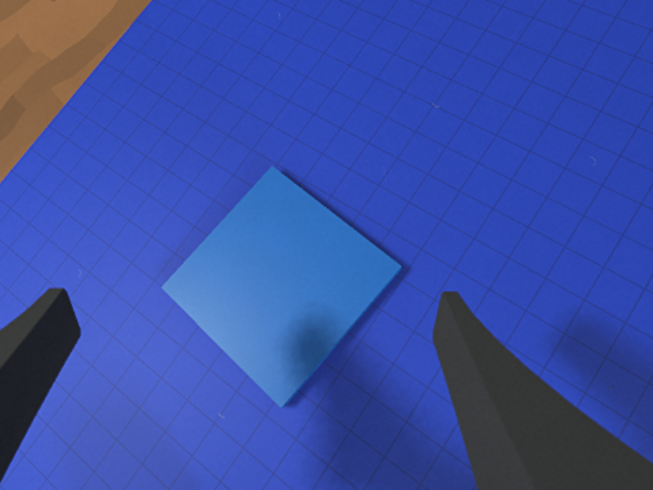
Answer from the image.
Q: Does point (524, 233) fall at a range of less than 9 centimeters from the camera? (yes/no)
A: No
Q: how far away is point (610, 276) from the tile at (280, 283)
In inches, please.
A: Looks like 5.2 inches.
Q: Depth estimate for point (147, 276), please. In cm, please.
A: Roughly 20.8 centimeters.
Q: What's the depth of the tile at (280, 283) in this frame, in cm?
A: Its depth is about 19.3 centimeters.
